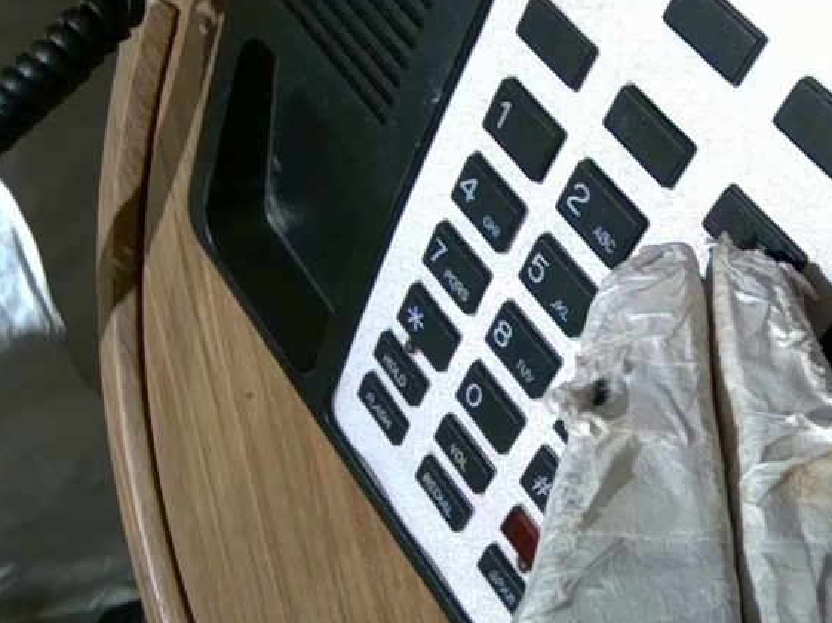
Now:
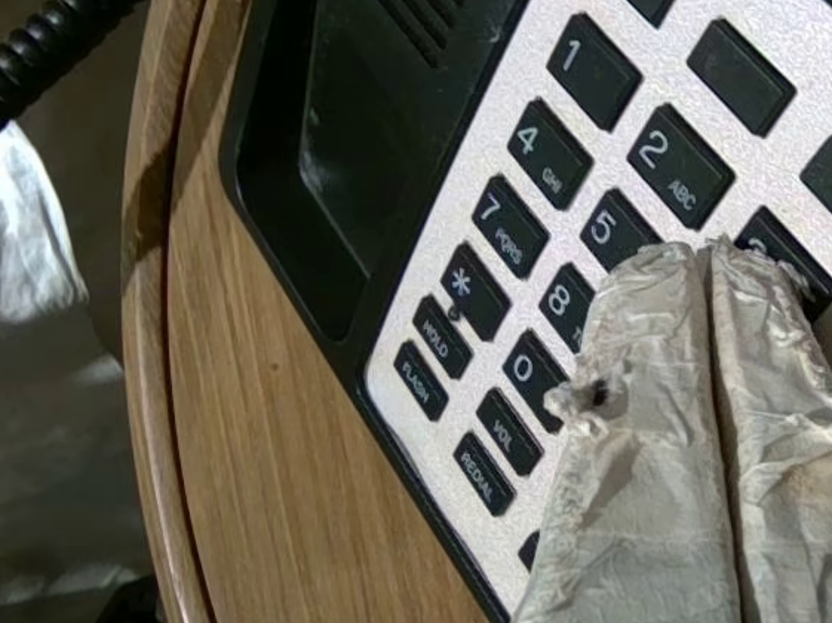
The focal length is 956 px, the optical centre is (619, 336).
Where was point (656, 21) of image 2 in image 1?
[575, 86]
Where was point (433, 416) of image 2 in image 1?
[396, 440]
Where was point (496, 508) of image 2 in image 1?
[456, 524]
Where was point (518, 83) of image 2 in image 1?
[458, 139]
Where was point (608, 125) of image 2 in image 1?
[538, 177]
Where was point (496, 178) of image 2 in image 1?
[442, 224]
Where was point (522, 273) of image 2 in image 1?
[469, 309]
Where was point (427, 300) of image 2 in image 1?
[386, 334]
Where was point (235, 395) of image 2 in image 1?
[211, 423]
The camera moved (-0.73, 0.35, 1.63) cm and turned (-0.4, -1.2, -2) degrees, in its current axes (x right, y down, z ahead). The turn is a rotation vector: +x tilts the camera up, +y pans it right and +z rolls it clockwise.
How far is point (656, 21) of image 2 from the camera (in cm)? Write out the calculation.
Same point in image 1: (575, 86)
Lens distortion: small
Corrected for the turn = (575, 86) rotated by (0.4, 1.2, 2) degrees = (604, 78)
Disparity in y = 78 - 21 = 57 px
Pixels from centre = 78 - 336 = -258 px
Depth = (focal length * move down - pixels from centre * move ahead) / disparity = (956 * 0.35 - (-258) * 1.63) / 57 = (334.6 - (-420.54)) / 57 = 755.14 / 57 = 13.2 cm
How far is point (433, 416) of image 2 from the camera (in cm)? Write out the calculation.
Same point in image 1: (396, 440)
Lens distortion: small
Corrected for the turn = (396, 440) rotated by (0.4, 1.2, 2) degrees = (414, 425)
Disparity in x = 414 - 433 = -19 px
Pixels from centre = 414 - 619 = -205 px
Depth = (focal length * move right - pixels from centre * move ahead) / disparity = (956 * (-0.73) - (-205) * 1.63) / (-19) = (-697.88 - (-334.15)) / (-19) = -363.73 / (-19) = 19.1 cm
